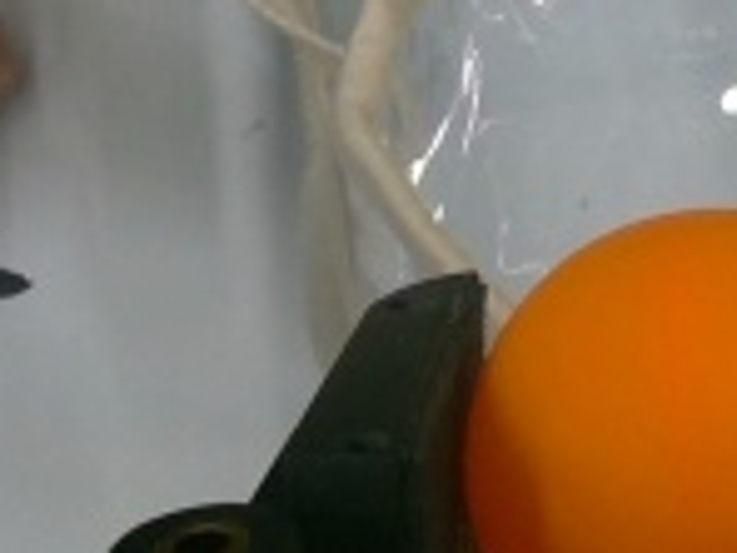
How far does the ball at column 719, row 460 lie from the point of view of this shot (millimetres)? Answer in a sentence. The distance from the camera to the ball at column 719, row 460 is 76 millimetres.
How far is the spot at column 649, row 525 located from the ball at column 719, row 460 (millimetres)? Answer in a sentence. The straight-line distance between the spot at column 649, row 525 and the ball at column 719, row 460 is 7 millimetres.
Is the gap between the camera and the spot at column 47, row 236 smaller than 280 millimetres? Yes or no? no
